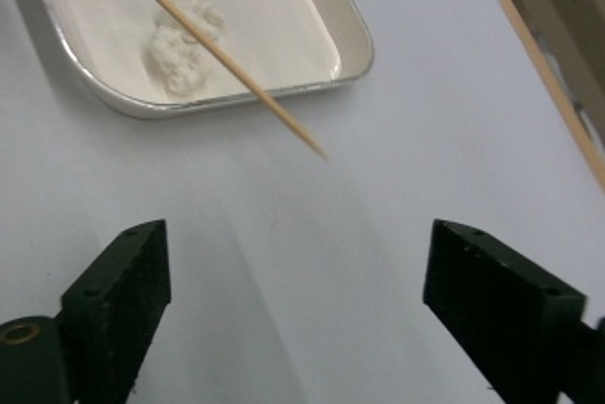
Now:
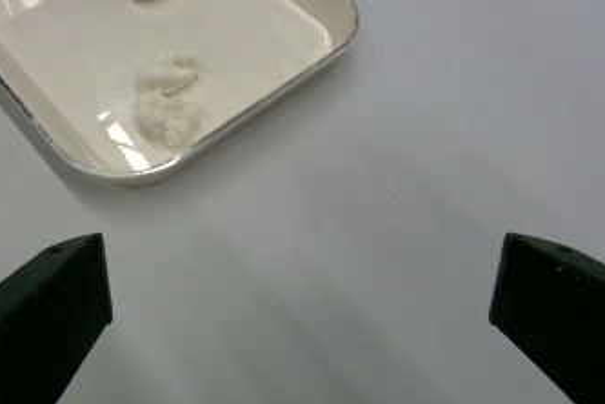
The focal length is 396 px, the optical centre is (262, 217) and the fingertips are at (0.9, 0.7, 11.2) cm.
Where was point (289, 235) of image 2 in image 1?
[249, 222]
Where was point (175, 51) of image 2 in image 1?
[208, 4]
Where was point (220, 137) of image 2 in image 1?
[222, 106]
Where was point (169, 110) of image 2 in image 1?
[185, 57]
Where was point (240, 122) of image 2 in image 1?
[246, 101]
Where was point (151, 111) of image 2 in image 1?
[168, 50]
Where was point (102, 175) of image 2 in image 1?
[100, 86]
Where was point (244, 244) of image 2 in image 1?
[207, 213]
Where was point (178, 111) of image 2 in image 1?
[194, 63]
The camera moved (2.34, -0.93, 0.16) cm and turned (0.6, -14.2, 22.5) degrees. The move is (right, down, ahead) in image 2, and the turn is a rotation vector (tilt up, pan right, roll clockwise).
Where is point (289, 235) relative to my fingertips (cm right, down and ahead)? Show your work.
Same point in image 1: (249, 222)
Lens distortion: small
Corrected for the turn = (249, 222) rotated by (-0.6, 14.2, -22.5) degrees = (350, 212)
Shift in x = 350 − 289 = 61 px
Pixels from centre = 350 − 262 = 88 px
Depth = (focal length × move right − pixels from centre × move ahead) / shift = (396 × 2.34 − 88 × 0.16) / 61 = (926.64 − 14.08) / 61 = 912.56 / 61 = 15.0 cm
Right of the camera = (x − centre x) × depth / focal length = (289 − 262) × 15.0 / 396 = 1.0 cm
Down from the camera = (y − centre y) × depth / focal length = (235 − 217) × 15.0 / 396 = 0.7 cm
From the fingertips = (right, down, depth) − fingertips = (1.0, 0.7, 15.0) − (0.9, 0.7, 11.2) = (0.1, 0.0, 3.8) cm
Between the fingers? no
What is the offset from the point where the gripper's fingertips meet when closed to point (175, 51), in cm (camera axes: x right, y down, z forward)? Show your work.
Same point in image 1: (208, 4)
Lens distortion: small
Corrected for the turn = (208, 4) rotated by (-0.6, 14.2, -22.5) degrees = (230, 32)
Shift in x = 230 − 175 = 55 px
Pixels from centre = 230 − 262 = -32 px
Depth = (focal length × move right − pixels from centre × move ahead) / shift = (396 × 2.34 − (-32) × 0.16) / 55 = (926.64 − (-5.12)) / 55 = 931.76 / 55 = 16.9 cm
Right of the camera = (x − centre x) × depth / focal length = (175 − 262) × 16.9 / 396 = -3.7 cm
Down from the camera = (y − centre y) × depth / focal length = (51 − 217) × 16.9 / 396 = -7.1 cm
From the fingertips = (right, down, depth) − fingertips = (-3.7, -7.1, 16.9) − (0.9, 0.7, 11.2) = (-4.6, -7.8, 5.7) cm
Between the fingers? no
